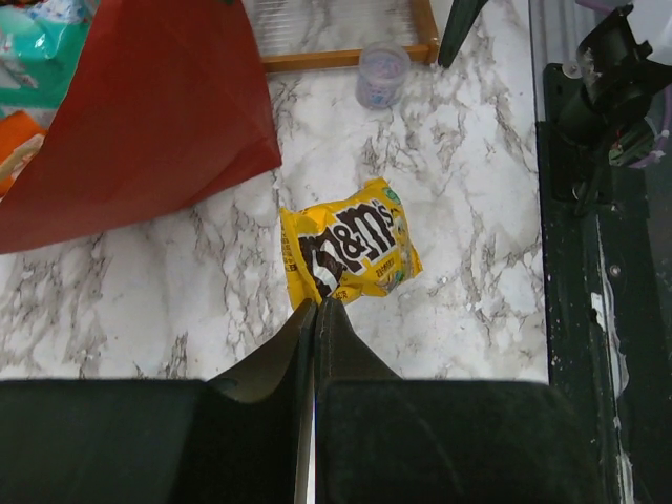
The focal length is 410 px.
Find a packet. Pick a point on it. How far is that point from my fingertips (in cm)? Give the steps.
Where the fingertips would meet: pixel (319, 308), depth ~ 14.9 cm
Packet: pixel (352, 250), depth ~ 16.1 cm
Forward = object depth - fingertip depth = 16.1 - 14.9 = 1.2 cm
Right of the fingertips ~ 1.2 cm
Down from the fingertips ~ -2.1 cm
Total distance = sqrt(forward**2 + right**2 + down**2) = sqrt(1.2**2 + 1.2**2 + (-2.1)**2) = 2.7 cm
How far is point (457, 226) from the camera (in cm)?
47.0
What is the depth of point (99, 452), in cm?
3.0
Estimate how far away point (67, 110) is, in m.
0.231
